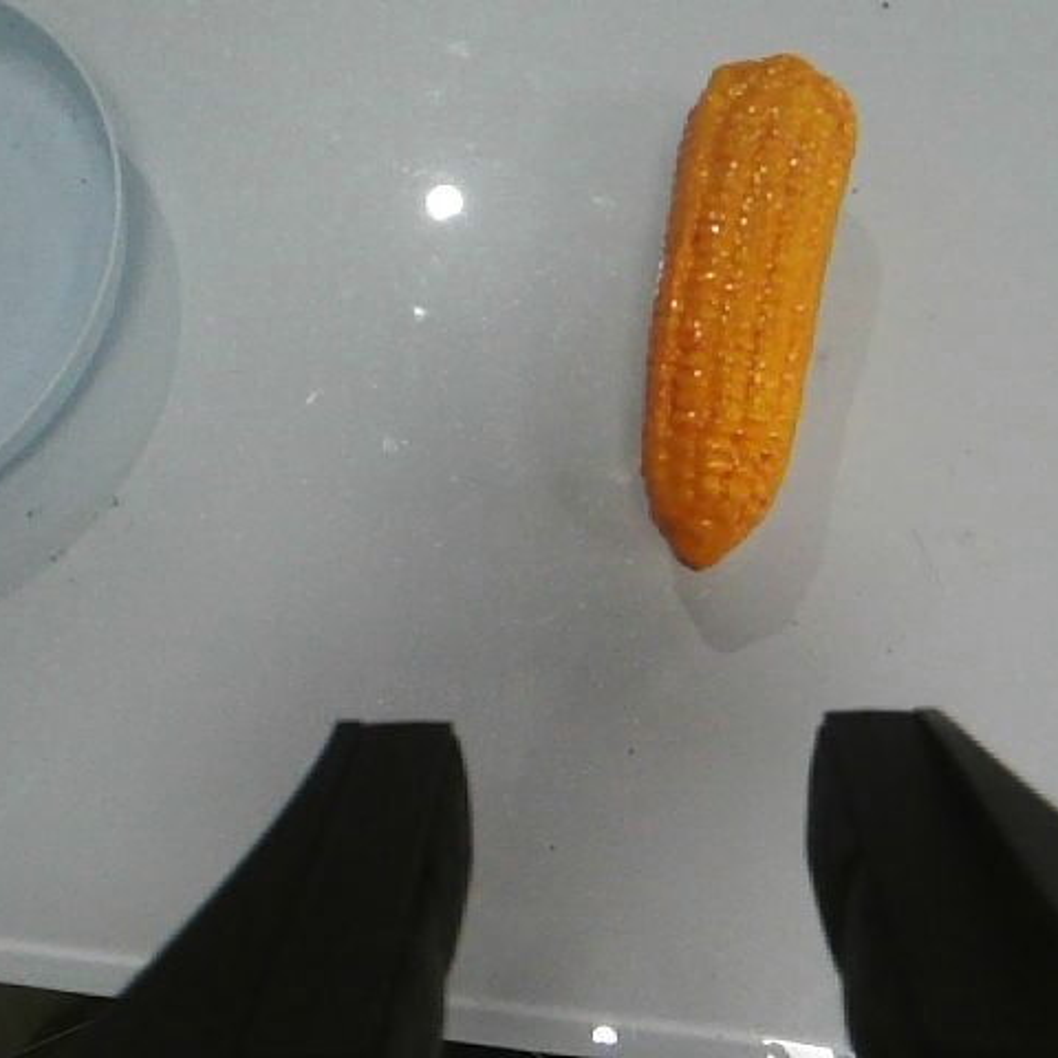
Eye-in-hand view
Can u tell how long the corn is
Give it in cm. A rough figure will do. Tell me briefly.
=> Somewhere around 13 cm.
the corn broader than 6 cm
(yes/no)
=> No.
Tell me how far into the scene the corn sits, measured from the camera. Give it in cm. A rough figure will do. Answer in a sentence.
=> Its depth is about 27 cm.
